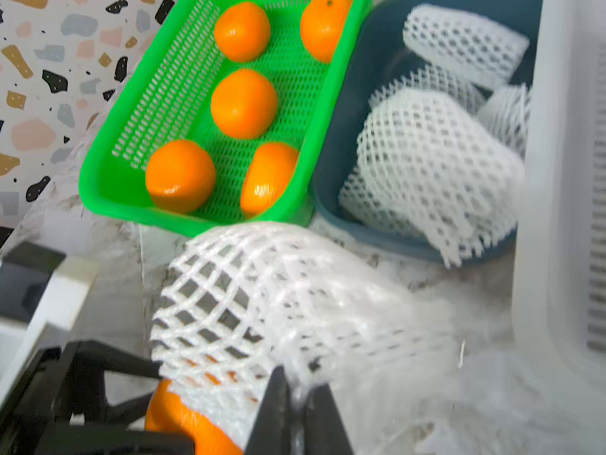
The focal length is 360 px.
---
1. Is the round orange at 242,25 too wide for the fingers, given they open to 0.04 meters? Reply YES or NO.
YES
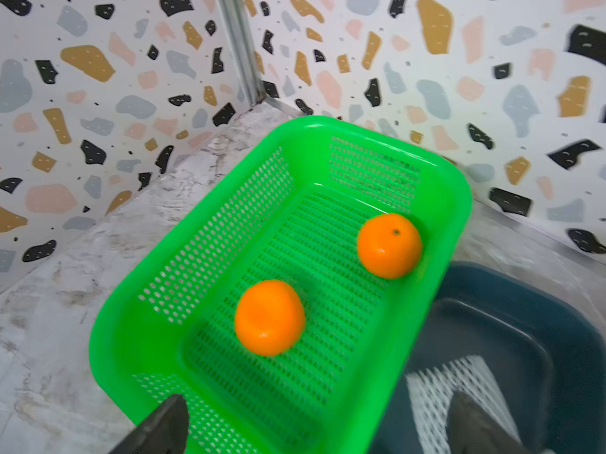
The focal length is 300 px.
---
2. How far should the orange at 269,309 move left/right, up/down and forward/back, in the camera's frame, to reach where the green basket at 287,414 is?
0.018 meters right; 0.102 meters down; 0.004 meters forward
